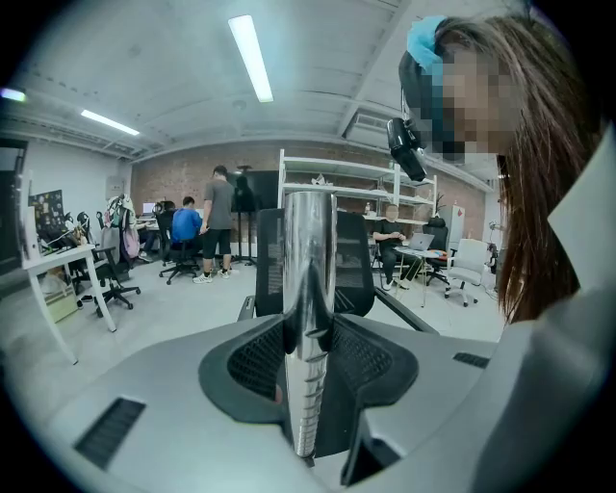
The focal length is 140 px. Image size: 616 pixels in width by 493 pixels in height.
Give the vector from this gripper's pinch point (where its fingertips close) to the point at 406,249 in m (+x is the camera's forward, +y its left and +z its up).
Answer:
(1.401, -1.161, -0.016)

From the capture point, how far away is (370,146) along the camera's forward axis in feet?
9.03

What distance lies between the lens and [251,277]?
2.28 meters

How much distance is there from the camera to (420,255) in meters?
1.30

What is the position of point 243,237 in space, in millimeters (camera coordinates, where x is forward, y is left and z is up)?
(2902, 1325, 138)

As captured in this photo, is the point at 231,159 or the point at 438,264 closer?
the point at 438,264

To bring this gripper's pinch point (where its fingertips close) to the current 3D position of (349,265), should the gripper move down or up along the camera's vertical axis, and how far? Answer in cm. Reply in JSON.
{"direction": "down", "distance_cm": 4.0}

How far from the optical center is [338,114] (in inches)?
86.95

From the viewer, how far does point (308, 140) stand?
9.062 feet

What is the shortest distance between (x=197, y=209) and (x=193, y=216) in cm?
125.9

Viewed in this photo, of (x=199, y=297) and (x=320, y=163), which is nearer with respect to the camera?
(x=199, y=297)

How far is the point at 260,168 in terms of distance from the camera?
2.81m

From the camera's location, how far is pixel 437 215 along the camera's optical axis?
2.72m

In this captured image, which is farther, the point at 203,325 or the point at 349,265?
the point at 203,325

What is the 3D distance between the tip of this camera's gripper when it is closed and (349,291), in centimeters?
54.0

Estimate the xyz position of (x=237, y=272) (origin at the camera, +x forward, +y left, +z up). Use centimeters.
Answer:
(238.0, 120.7, -50.7)

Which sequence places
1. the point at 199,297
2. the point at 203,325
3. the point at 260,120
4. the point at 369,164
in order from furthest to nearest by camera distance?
the point at 369,164, the point at 260,120, the point at 199,297, the point at 203,325

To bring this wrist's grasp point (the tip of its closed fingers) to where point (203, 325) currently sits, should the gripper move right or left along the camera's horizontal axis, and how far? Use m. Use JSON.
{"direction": "left", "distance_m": 1.001}

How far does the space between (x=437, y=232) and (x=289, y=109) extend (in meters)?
3.71

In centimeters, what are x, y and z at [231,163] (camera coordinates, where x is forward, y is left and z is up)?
(274.3, 163.5, 176.3)

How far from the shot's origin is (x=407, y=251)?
55.76 inches

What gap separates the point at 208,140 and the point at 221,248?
8.807 feet

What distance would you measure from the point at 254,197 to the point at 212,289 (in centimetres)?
168.9

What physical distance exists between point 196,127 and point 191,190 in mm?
1488

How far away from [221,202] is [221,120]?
2.15m

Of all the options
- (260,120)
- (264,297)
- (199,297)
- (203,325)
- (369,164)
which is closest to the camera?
(264,297)

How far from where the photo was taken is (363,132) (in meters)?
2.32
